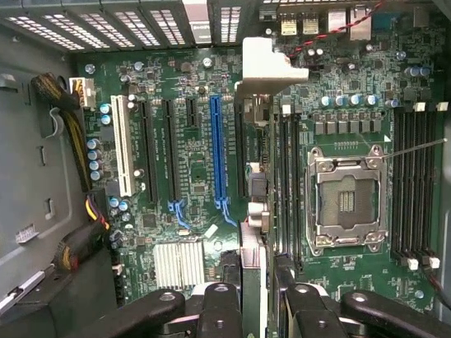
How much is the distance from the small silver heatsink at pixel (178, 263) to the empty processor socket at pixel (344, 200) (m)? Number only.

0.164

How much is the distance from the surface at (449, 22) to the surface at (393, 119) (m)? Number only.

0.094

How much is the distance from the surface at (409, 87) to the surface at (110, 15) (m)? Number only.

0.249

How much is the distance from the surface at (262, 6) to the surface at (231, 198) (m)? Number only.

0.160

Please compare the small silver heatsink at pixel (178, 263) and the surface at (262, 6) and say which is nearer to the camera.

surface at (262, 6)

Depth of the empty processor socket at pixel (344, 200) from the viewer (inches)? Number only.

11.6

